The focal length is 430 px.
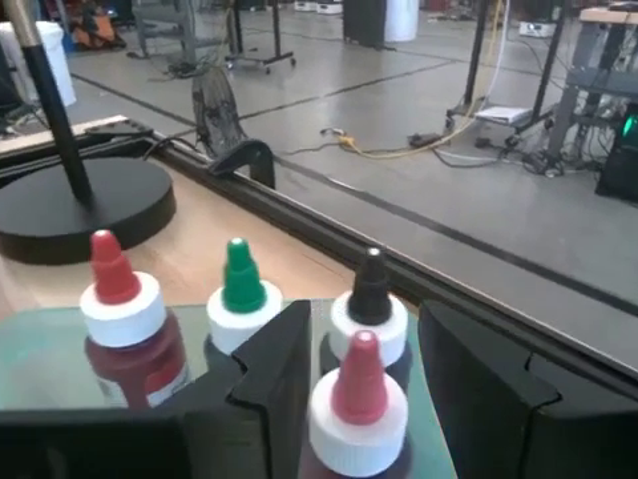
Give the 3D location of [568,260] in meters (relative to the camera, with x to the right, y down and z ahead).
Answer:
(1.048, 0.087, 1.791)

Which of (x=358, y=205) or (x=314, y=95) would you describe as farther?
(x=314, y=95)

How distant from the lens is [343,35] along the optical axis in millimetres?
5301

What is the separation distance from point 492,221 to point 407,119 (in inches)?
59.62

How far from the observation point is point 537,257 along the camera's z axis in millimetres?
1805

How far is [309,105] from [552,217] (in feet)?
7.356

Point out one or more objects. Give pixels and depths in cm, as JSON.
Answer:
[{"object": "cap", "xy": [360, 361], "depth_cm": 11.1}]

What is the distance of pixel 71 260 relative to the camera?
33.6 cm

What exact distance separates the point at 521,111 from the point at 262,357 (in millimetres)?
3331

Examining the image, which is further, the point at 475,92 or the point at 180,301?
the point at 475,92

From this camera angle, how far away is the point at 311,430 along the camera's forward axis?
0.122 m

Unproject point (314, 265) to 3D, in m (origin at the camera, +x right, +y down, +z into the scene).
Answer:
(-0.004, 0.020, 0.337)

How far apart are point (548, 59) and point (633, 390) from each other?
3135 millimetres

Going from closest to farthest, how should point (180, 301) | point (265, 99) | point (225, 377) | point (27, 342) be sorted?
1. point (225, 377)
2. point (27, 342)
3. point (180, 301)
4. point (265, 99)

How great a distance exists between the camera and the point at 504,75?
366.5 centimetres

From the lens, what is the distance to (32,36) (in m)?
0.312

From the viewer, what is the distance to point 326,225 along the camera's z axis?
355mm

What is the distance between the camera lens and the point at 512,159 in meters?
2.705
